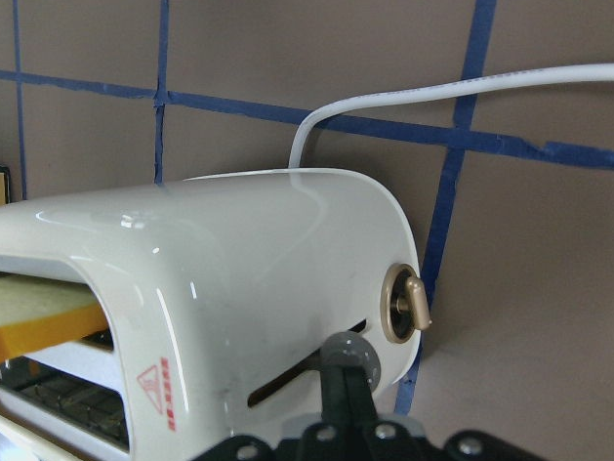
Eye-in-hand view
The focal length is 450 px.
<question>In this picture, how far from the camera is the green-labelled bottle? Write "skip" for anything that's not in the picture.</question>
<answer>skip</answer>
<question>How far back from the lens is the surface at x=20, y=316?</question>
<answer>17.5 cm</answer>
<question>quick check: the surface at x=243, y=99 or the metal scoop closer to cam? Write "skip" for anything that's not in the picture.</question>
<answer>skip</answer>
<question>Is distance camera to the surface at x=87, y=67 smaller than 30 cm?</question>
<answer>no</answer>
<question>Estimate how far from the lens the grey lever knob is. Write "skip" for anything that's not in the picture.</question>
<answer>16.1 cm</answer>
